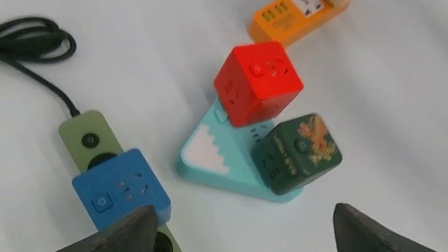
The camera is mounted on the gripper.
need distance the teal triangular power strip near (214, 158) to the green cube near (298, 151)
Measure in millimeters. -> 90 mm.
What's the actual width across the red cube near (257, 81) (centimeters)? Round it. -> 8 cm.
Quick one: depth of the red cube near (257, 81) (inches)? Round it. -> 13 in.
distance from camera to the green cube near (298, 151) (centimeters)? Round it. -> 32 cm.
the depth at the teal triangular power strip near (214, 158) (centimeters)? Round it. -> 37 cm.
